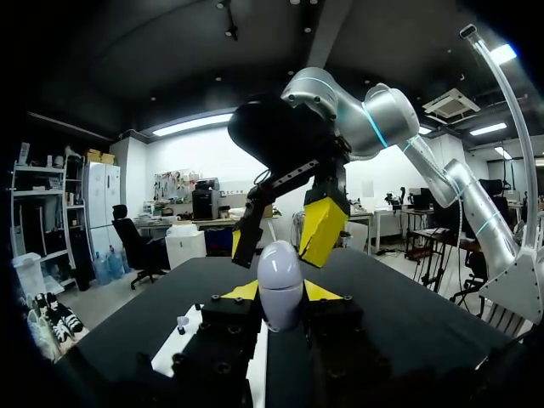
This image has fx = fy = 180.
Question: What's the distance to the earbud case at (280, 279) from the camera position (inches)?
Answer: It's about 3.4 inches away.

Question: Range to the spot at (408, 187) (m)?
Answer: Its depth is about 3.144 metres.

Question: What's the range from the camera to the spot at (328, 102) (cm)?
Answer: 20.3 centimetres.

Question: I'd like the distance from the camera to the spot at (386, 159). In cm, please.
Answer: 312.7 centimetres.

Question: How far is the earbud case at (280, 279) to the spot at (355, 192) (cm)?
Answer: I get 332.3 centimetres.

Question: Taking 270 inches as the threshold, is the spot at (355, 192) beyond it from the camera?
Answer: nope

